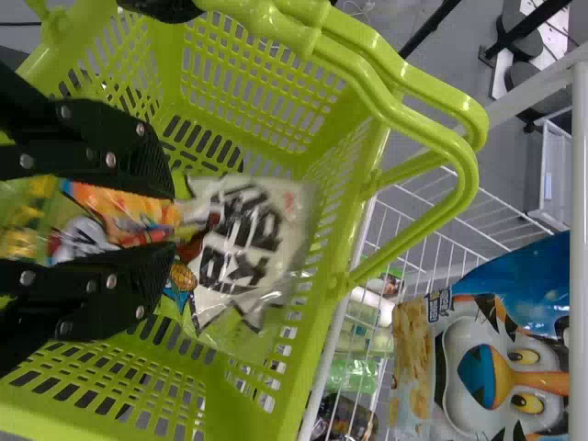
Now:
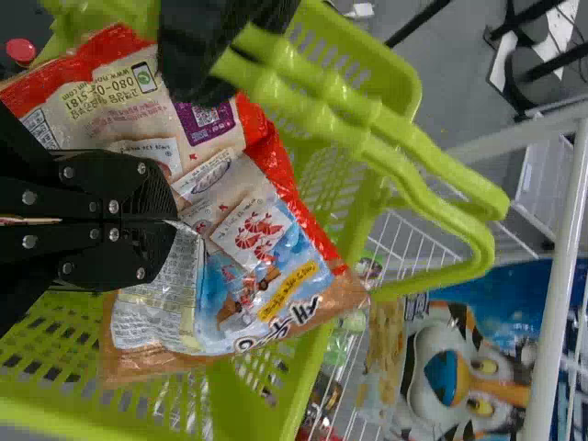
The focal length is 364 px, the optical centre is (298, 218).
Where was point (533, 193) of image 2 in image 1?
[557, 199]
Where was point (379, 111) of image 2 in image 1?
[328, 10]
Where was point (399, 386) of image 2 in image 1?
[432, 394]
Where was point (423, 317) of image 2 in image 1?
[448, 314]
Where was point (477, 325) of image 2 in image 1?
[508, 313]
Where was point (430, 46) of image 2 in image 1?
[427, 71]
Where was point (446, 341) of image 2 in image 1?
[477, 335]
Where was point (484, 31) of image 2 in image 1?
[479, 51]
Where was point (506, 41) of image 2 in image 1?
[502, 58]
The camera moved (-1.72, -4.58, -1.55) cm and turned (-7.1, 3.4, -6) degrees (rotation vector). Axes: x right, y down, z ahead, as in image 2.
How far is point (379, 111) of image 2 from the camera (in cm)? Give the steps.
Same point in image 1: (328, 10)
Lens distortion: small
Corrected for the turn = (328, 10) rotated by (7.1, -3.4, 6) degrees = (334, -50)
Parallax in y = -50 - 111 = -161 px
Pixels from centre = -50 - 218 = -268 px
Depth = (focal length * move down - pixels from centre * move ahead) / parallax = (364 * (-4.58) - (-268) * (-1.55)) / (-161) = (-1667.12 - 415.4) / (-161) = -2082.52 / (-161) = 12.9 cm
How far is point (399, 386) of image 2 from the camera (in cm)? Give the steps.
Same point in image 1: (432, 394)
Lens distortion: small
Corrected for the turn = (432, 394) rotated by (7.1, -3.4, 6) degrees = (386, 350)
Parallax in y = 350 - 386 = -36 px
Pixels from centre = 350 - 218 = 132 px
Depth = (focal length * move down - pixels from centre * move ahead) / parallax = (364 * (-4.58) - 132 * (-1.55)) / (-36) = (-1667.12 - (-204.6)) / (-36) = -1462.52 / (-36) = 40.6 cm
